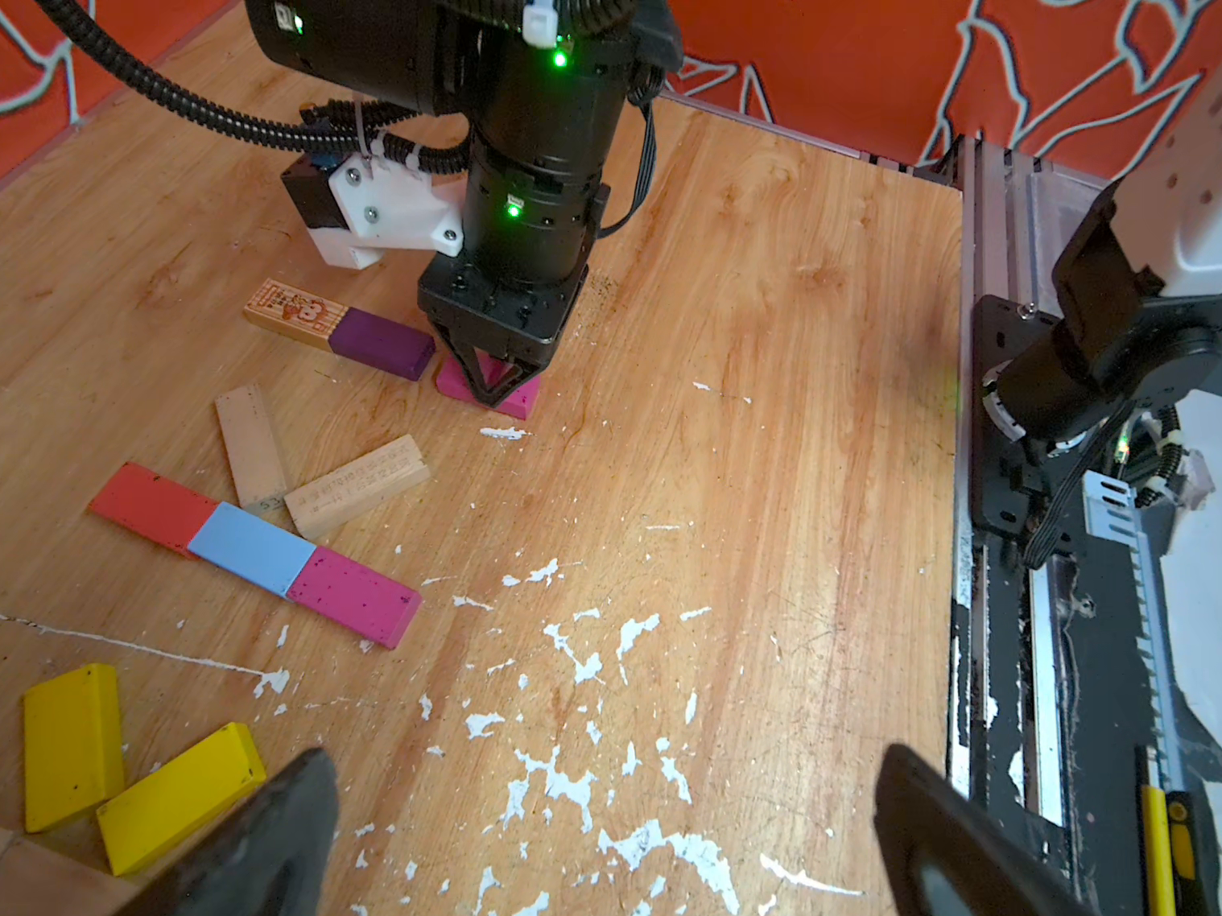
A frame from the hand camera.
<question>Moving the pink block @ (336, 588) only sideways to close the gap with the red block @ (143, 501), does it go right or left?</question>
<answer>left</answer>
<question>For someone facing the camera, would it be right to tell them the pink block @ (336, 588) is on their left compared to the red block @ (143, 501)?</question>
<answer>yes</answer>
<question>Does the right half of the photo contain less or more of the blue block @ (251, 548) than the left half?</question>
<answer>less</answer>
